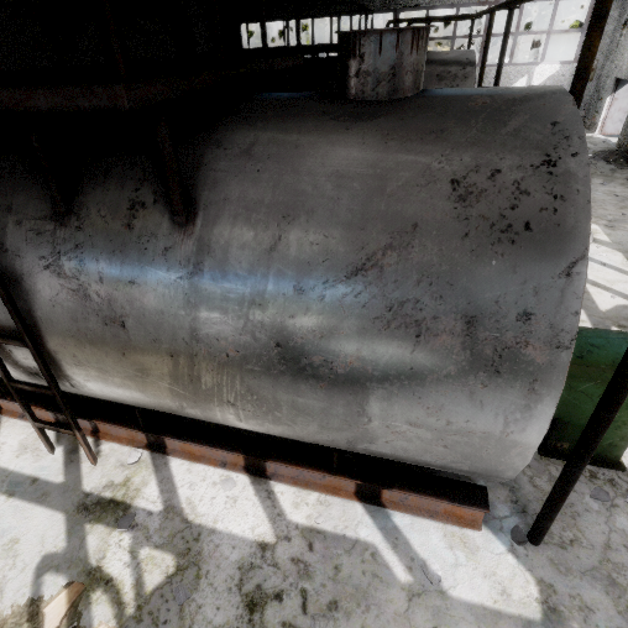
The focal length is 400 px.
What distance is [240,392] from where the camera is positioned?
324 cm

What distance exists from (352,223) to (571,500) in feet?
12.8

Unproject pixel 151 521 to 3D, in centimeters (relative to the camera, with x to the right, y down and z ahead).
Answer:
(-172, 218, 415)

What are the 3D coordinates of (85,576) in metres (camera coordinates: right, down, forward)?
(-2.18, 2.49, 3.72)

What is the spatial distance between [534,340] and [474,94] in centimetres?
193

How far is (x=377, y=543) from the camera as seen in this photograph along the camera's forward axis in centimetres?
399

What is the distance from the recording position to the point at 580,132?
8.46 ft

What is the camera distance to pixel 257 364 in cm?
300

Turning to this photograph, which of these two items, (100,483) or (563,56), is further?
(563,56)

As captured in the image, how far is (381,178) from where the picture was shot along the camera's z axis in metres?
2.67

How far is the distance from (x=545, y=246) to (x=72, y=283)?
3.44 m

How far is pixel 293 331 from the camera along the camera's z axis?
9.24 ft

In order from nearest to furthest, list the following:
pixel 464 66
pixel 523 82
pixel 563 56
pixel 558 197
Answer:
pixel 558 197, pixel 464 66, pixel 523 82, pixel 563 56

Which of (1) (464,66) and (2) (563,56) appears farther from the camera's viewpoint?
(2) (563,56)

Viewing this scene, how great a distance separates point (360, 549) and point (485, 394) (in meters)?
2.27

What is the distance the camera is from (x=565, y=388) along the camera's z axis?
14.0 ft

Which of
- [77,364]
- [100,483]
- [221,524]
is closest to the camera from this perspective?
[77,364]

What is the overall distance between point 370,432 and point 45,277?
296 centimetres

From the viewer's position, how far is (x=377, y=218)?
103 inches

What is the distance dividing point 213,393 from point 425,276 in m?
1.99

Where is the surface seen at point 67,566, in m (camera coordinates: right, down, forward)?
(-2.40, 2.45, 3.79)

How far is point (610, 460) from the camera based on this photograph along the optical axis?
15.3 feet

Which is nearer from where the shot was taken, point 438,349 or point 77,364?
point 438,349
